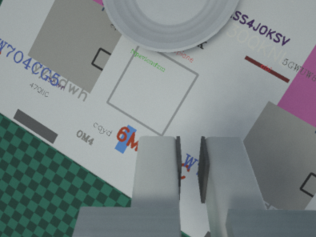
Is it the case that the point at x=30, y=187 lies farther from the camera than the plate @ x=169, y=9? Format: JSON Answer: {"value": true}
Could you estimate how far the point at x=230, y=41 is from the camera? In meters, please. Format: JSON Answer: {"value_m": 0.333}
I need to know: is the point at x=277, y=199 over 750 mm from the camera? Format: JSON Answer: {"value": false}
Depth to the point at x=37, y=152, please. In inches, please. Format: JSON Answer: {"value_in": 43.7}
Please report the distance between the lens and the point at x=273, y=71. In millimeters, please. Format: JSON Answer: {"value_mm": 326}
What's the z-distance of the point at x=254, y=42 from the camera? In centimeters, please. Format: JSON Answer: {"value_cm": 32.9}
